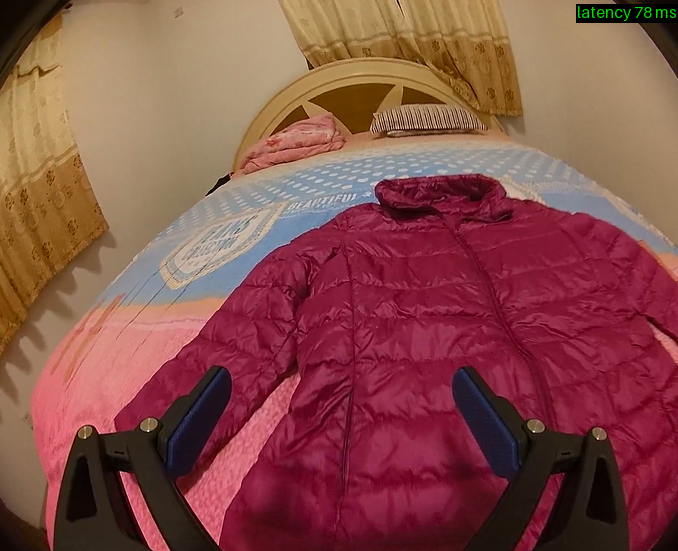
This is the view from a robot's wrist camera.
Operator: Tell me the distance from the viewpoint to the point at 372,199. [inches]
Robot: Somewhere near 22.4 in.
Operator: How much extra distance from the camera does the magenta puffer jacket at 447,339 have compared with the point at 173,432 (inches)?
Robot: Roughly 5.8 in.
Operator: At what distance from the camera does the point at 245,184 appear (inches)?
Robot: Roughly 43.0 in from the viewpoint.
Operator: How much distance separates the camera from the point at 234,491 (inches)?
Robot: 6.0 in or so.
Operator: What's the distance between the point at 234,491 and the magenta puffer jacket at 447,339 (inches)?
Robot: About 8.7 in, straight-line.
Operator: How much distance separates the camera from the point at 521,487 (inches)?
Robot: Roughly 1.5 in.
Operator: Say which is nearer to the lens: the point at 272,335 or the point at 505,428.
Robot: the point at 505,428
